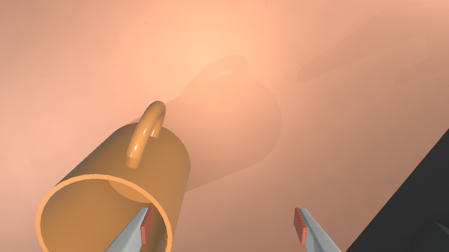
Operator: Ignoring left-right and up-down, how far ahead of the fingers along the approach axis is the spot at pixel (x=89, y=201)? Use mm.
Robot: Measured along the approach axis, the fingertips are short of the spot at pixel (x=89, y=201) by 81 millimetres.
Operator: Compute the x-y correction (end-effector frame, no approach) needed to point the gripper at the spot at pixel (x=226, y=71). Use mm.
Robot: The gripper is lined up with the spot at pixel (x=226, y=71) once it moves 2 millimetres to the right and 59 millimetres up.
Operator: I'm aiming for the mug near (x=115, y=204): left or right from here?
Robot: To line up with the mug near (x=115, y=204), the gripper must shift left.
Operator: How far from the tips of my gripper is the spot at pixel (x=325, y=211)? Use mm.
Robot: The distance separating the spot at pixel (x=325, y=211) from the fingertips is 181 millimetres.
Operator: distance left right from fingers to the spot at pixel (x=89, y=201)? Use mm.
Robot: The lateral shift required before the jaws line up with the spot at pixel (x=89, y=201) is 113 millimetres to the left.
